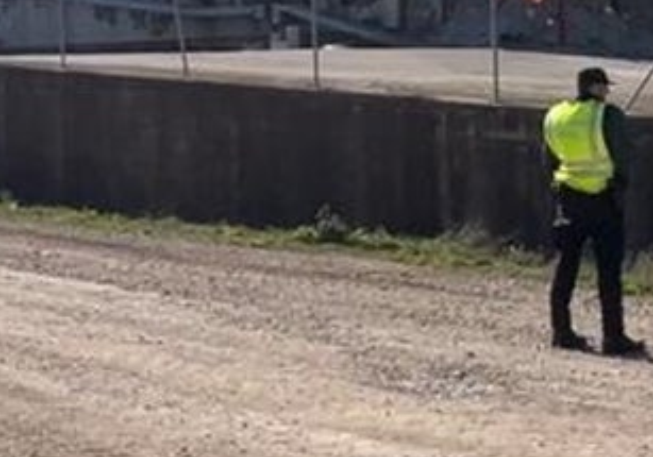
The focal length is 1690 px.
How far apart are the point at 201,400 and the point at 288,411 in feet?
1.75

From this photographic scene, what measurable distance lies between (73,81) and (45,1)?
29.3m

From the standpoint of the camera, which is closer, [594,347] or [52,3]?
[594,347]

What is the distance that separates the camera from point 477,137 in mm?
17409

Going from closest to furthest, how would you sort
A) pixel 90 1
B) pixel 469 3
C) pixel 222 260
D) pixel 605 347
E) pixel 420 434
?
pixel 420 434 < pixel 605 347 < pixel 222 260 < pixel 469 3 < pixel 90 1

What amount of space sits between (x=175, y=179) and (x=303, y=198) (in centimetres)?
261

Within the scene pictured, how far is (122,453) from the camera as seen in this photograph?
24.9 feet

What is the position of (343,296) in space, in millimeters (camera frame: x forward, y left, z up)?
(13031, -134, -519)

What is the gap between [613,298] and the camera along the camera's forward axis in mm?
10392

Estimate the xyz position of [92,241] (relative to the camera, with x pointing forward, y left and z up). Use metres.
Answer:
(18.12, 2.45, -0.12)

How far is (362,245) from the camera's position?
57.7ft

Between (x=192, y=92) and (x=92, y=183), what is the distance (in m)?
2.63

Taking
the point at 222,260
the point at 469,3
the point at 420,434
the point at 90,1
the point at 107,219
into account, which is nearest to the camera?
the point at 420,434

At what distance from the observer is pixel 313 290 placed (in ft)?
44.2

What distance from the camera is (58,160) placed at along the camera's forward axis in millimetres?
24130

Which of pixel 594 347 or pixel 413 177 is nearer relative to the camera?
pixel 594 347

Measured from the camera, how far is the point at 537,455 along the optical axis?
24.1 feet

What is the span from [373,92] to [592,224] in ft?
30.2

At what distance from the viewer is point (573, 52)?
35.7 m

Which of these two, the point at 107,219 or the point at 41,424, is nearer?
the point at 41,424

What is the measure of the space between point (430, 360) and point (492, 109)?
777 cm

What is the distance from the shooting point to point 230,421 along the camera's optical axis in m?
8.20

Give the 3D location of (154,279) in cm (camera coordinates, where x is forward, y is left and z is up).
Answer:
(1412, 140, -41)
